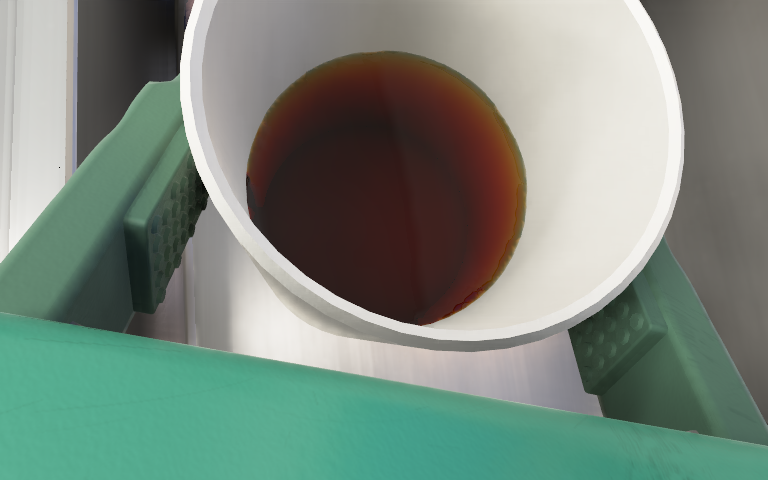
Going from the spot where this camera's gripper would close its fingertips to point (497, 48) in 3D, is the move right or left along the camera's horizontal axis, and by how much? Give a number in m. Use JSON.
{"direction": "right", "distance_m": 0.022}

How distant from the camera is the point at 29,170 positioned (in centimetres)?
20.5

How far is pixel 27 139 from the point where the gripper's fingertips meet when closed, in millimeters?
161

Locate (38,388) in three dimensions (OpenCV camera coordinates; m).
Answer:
(-0.028, 0.012, 0.042)

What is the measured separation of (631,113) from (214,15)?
7.7 cm

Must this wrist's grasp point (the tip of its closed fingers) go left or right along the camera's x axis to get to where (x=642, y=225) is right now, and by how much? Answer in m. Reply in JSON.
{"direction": "right", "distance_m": 0.038}

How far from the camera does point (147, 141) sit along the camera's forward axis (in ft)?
0.282

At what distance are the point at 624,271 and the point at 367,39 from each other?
8.5 cm

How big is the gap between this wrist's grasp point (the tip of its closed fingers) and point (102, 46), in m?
0.188

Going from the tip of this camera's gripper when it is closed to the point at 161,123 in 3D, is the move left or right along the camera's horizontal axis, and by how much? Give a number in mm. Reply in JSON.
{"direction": "left", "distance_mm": 44}

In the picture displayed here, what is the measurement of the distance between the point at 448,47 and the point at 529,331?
0.084 metres

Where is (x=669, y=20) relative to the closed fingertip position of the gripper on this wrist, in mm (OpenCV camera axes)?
(201, -122, 233)

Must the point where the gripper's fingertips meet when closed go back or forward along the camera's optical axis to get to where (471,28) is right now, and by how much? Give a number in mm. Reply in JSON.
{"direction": "back", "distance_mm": 18}

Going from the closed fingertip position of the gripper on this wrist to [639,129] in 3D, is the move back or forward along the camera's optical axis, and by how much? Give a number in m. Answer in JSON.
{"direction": "back", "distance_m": 0.044}

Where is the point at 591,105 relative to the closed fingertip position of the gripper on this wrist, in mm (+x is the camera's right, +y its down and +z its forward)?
(39, 8, -31)

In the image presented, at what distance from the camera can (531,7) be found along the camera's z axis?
0.362ft

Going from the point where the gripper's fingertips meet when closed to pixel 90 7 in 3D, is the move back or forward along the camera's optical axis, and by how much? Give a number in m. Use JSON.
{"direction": "forward", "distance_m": 0.099}

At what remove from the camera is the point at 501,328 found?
0.076 m

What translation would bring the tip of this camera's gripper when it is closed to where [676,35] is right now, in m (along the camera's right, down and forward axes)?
(0.203, -0.109, 0.228)

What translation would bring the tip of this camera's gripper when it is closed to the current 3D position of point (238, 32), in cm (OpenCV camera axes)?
(-3.1, -0.1, -4.9)
